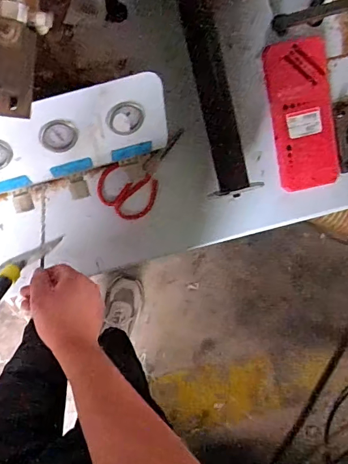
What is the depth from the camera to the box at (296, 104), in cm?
71.3
